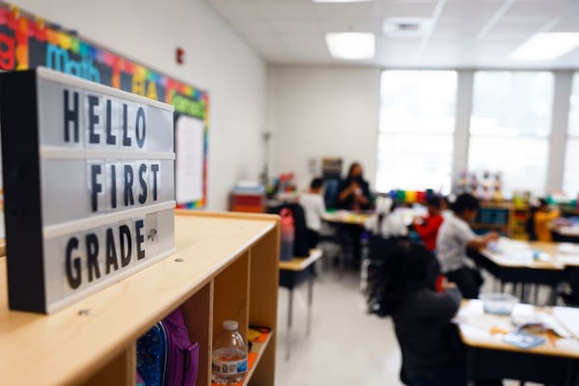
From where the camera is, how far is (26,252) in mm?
578

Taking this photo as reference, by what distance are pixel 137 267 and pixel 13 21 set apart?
198 cm

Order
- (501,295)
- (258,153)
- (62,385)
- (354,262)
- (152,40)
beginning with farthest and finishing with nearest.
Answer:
(258,153)
(354,262)
(152,40)
(501,295)
(62,385)

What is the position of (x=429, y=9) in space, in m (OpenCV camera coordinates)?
(1.46, -1.91, 4.43)

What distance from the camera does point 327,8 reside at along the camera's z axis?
4527 millimetres

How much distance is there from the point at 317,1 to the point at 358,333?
128 inches

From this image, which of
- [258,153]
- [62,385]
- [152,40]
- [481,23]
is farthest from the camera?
[258,153]

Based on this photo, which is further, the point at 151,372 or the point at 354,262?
the point at 354,262

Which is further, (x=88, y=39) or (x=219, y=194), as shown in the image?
(x=219, y=194)

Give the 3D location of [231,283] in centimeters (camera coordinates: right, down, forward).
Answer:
(-17, 26, 123)

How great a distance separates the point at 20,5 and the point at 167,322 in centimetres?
209

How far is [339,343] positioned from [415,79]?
5.46m

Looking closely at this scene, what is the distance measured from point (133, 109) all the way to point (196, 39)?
3.91 meters

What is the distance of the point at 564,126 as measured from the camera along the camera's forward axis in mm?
7102

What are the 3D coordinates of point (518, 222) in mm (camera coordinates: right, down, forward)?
(3760, 483, 6984)

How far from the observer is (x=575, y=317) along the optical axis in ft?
7.55

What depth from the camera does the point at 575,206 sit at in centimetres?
669

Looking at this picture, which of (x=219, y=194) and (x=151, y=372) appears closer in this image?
(x=151, y=372)

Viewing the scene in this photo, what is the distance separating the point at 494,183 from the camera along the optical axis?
23.7 ft

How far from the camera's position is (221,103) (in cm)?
521

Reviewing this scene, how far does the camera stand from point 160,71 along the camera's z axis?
3.62 m

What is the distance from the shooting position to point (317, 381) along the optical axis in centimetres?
284

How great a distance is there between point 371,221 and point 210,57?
260cm
